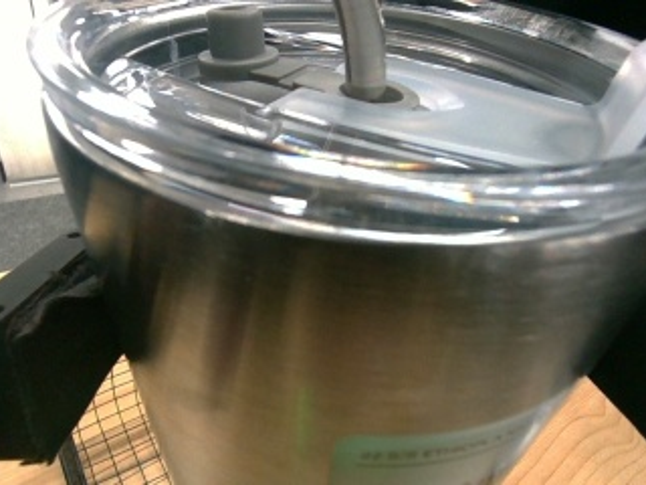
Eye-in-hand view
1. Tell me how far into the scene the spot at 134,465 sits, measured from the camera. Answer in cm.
27.1 cm
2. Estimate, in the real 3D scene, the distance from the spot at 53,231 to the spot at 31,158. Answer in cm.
50.3 cm
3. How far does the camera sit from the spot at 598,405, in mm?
389 mm
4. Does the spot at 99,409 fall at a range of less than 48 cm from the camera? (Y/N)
Y
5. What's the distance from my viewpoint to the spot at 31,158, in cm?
166.1 cm
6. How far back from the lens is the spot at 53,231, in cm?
136.0 cm
